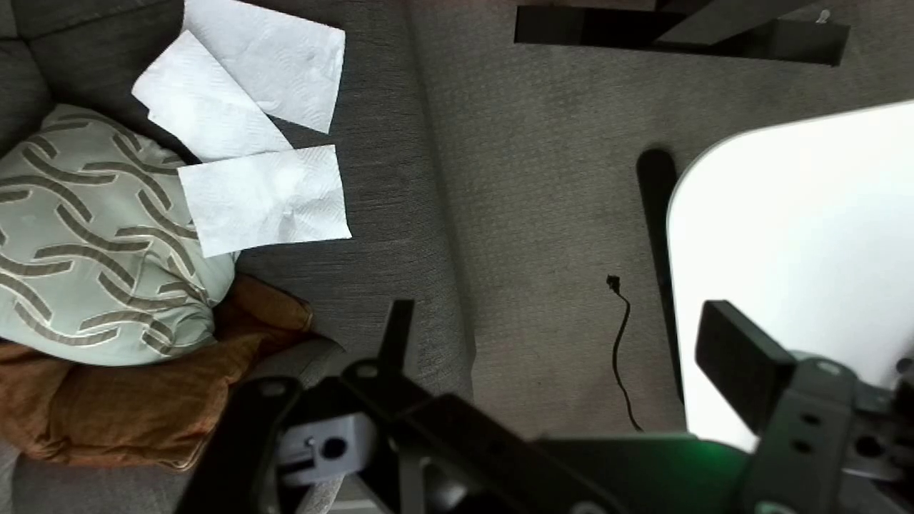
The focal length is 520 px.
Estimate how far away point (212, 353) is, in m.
0.841
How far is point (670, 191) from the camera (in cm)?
118.1
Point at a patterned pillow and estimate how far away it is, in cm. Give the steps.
Pixel: (112, 286)
Endpoints: (116, 123), (116, 365)
Apparent size = 365 - 123 = 242 px
Real size ~ 40.0 cm
Distance = focal length * real size / apparent size = 520 * 40.0 / 242 = 86.0 cm
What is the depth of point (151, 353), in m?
0.808
